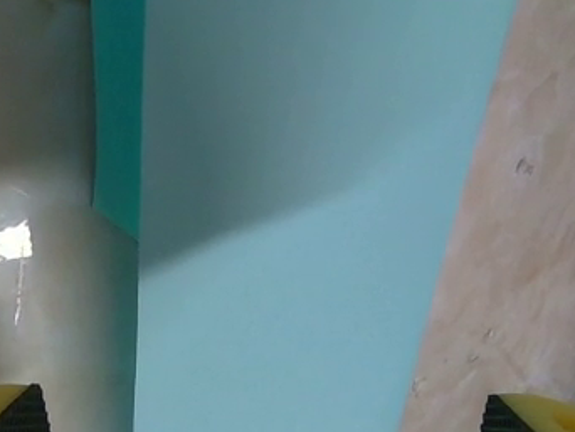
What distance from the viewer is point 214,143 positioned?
10.0 centimetres

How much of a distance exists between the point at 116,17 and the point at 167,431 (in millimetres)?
73

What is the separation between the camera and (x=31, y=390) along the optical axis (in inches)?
3.49

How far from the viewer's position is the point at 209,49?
0.302 ft

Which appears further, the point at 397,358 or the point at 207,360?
the point at 397,358

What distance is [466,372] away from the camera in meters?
0.249

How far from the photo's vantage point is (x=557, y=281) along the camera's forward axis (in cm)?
28.8

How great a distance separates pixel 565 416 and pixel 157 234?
60 millimetres

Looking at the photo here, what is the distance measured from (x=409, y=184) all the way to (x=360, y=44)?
42 millimetres

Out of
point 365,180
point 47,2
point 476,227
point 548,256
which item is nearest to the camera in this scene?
point 47,2

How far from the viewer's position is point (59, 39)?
8.4 centimetres

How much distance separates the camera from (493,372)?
0.897 ft

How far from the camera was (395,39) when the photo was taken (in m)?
0.122

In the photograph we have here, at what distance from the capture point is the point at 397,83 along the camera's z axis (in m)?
0.129

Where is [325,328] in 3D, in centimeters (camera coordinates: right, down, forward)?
(0.8, 2.4, 14.6)

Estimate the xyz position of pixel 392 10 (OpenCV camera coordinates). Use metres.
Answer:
(0.019, -0.037, 0.119)

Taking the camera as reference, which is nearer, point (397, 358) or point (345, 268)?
point (345, 268)

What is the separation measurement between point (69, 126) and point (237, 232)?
1.34 inches

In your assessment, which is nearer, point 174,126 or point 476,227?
point 174,126

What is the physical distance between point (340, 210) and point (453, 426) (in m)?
0.164

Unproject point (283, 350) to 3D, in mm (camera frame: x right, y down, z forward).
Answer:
(-1, 27, 136)

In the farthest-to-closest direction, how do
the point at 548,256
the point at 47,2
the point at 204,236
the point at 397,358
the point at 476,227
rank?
the point at 548,256 → the point at 476,227 → the point at 397,358 → the point at 204,236 → the point at 47,2

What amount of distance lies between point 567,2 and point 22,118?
16.4 centimetres
